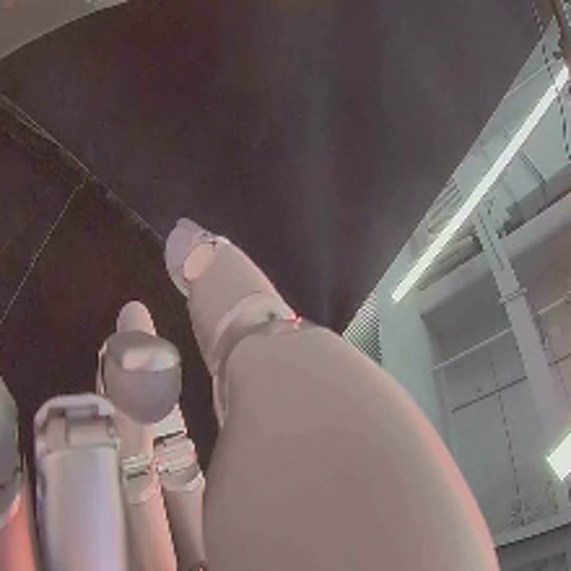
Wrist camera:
am i right that pixel <530, 214> is further from camera than pixel <219, 35>
Answer in JSON. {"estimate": true}
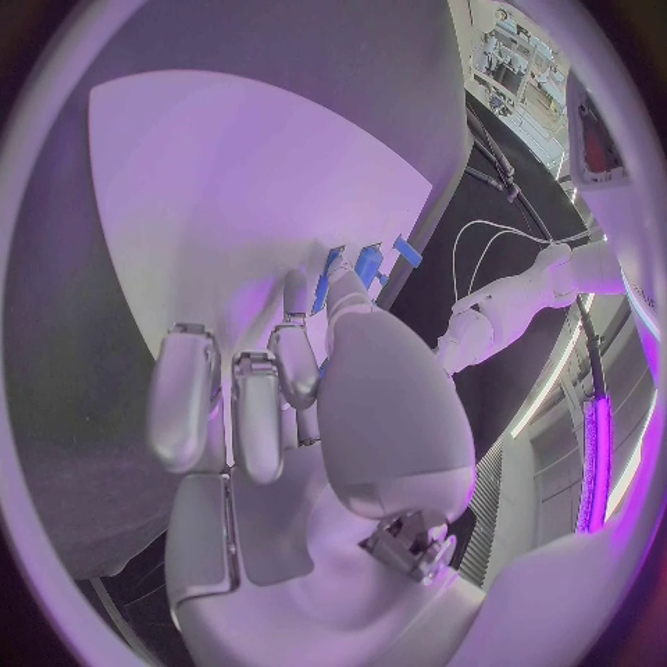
am i right that pixel <430, 248> is further from camera than pixel <210, 299>
Answer in JSON. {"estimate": true}
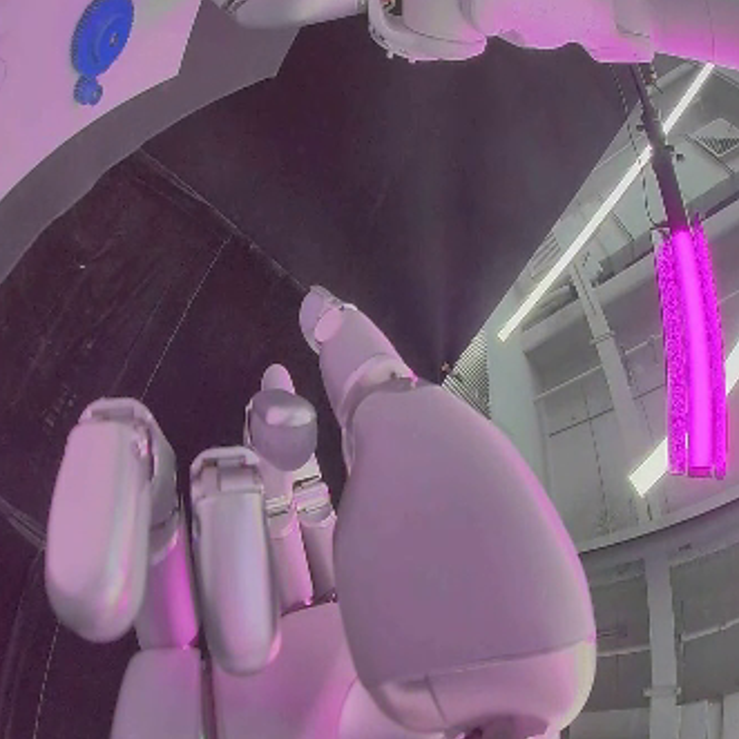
am i right that pixel <583, 333> is further from camera than pixel <137, 262>
Answer in JSON. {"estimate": true}
